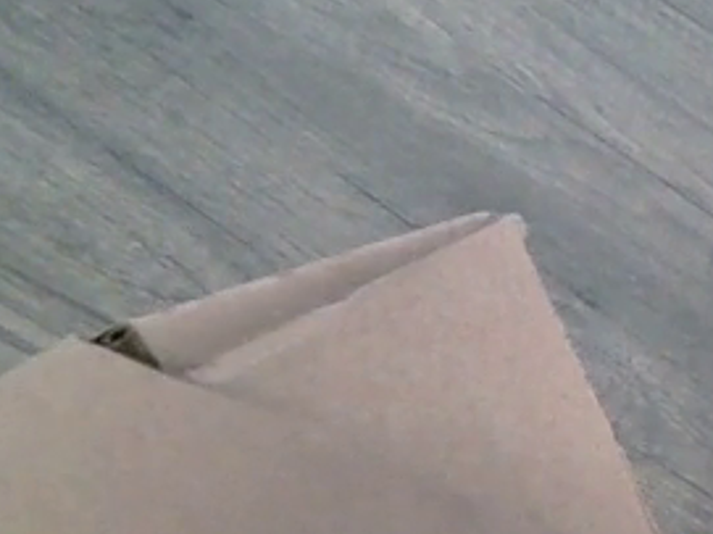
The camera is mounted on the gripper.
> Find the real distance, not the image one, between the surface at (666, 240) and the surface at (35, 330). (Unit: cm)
23.1 cm
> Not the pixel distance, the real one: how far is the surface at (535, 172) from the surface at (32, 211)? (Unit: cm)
17.6 cm
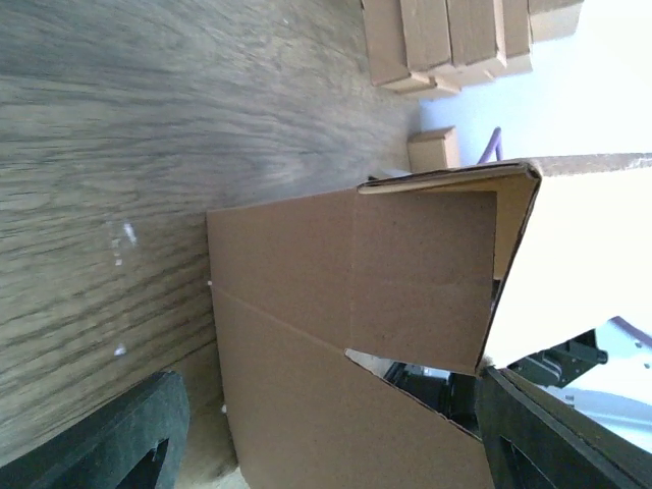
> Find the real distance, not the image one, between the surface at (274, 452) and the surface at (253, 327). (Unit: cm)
7.0 cm
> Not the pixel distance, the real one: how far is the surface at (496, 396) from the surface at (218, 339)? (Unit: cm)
21.6 cm
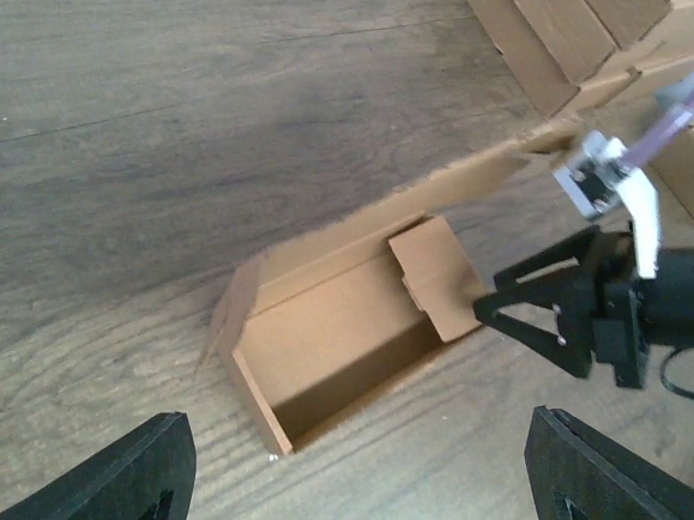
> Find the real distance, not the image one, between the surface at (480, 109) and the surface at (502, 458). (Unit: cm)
34.4 cm
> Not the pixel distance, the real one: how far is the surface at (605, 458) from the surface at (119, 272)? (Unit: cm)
32.0 cm
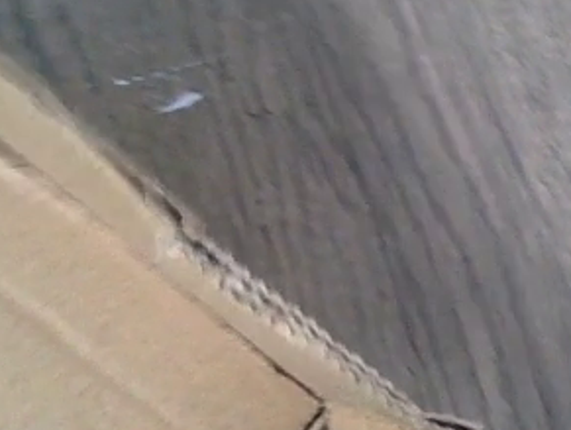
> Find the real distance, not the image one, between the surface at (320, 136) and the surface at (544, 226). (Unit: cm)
7.4 cm
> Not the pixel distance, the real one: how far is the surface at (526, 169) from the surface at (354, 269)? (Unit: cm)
6.4 cm
